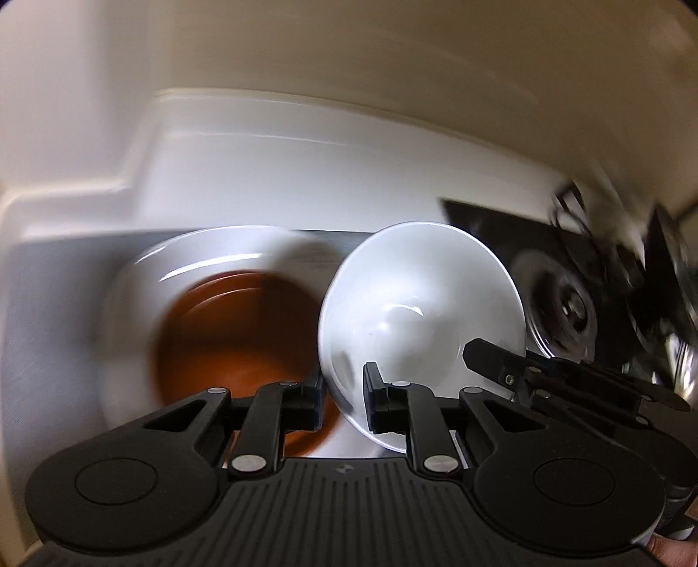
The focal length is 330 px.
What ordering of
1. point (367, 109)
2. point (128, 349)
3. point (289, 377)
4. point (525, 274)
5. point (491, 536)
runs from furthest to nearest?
point (525, 274) > point (367, 109) > point (289, 377) > point (128, 349) > point (491, 536)

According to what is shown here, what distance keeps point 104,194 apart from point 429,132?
0.390m

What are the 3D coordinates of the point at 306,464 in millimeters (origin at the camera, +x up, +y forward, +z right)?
(-35, 60, -8)

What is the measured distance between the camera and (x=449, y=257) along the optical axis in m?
0.163

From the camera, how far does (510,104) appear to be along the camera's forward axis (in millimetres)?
362

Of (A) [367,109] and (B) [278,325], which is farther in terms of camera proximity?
(A) [367,109]

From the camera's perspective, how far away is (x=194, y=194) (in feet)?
0.995

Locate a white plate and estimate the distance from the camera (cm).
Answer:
(140, 305), 21.2 cm

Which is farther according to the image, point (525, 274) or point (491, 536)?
point (525, 274)

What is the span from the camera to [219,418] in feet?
0.267

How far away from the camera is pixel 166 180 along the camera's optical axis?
0.299 m

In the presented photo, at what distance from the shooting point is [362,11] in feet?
0.776

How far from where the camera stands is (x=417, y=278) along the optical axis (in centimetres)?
16.9

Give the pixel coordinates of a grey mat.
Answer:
[44, 305]

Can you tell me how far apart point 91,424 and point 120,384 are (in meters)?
0.057

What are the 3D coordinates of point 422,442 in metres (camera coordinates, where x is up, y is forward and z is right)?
(-0.034, 0.068, 0.018)

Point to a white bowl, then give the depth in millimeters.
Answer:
(419, 314), 180 millimeters

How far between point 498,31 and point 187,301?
1.410 ft

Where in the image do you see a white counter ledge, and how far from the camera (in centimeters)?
[306,175], 35.9 centimeters

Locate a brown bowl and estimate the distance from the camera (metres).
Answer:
(236, 345), 0.245 metres

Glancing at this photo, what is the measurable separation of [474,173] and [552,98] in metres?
0.185

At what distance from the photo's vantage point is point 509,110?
1.220ft
